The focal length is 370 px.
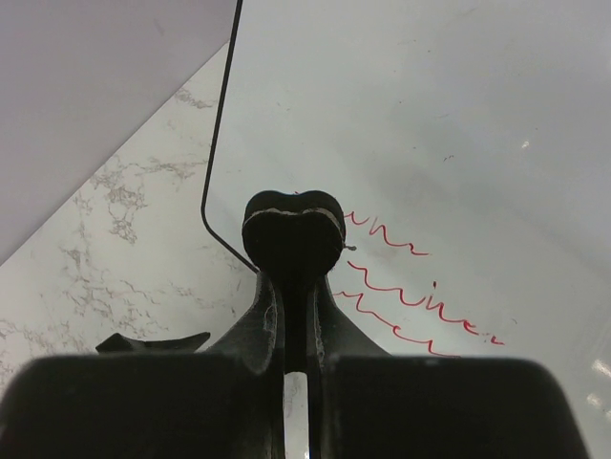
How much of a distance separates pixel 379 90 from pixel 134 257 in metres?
0.37

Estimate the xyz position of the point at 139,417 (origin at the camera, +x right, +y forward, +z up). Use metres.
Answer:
(-0.014, 0.031, -0.016)

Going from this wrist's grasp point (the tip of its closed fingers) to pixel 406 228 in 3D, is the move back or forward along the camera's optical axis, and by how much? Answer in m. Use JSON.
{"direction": "forward", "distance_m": 0.119}

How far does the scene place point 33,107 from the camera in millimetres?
418

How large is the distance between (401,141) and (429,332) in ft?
0.47

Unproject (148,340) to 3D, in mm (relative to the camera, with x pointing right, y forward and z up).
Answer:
(-181, 431, -128)

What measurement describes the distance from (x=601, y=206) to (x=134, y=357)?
236 millimetres

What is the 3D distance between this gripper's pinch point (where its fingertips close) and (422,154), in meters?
0.14

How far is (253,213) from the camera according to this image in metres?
0.11

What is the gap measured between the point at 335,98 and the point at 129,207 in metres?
0.34

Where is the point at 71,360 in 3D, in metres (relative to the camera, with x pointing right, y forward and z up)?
(-0.022, 0.035, -0.012)

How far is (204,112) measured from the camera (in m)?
0.49

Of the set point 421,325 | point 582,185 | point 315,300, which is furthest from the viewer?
point 421,325

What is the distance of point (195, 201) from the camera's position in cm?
46.4

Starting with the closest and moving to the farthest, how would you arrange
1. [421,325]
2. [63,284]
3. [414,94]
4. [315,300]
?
[315,300] < [414,94] < [421,325] < [63,284]

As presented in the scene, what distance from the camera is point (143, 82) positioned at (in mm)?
482

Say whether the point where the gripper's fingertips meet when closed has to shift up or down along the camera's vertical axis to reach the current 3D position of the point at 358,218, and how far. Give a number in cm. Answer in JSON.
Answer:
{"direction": "up", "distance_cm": 3.0}

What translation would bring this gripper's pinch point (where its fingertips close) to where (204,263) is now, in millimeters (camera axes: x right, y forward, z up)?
(-114, 288, -18)

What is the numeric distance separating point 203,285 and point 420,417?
42.0cm

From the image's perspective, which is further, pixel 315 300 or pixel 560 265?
pixel 560 265

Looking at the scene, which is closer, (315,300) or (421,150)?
(315,300)

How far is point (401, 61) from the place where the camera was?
0.24 metres

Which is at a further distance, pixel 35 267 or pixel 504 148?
pixel 35 267

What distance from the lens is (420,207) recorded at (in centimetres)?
25.7

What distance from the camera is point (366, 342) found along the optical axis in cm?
8.4

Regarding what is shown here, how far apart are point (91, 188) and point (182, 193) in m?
0.15

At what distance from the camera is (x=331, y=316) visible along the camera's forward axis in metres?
0.10
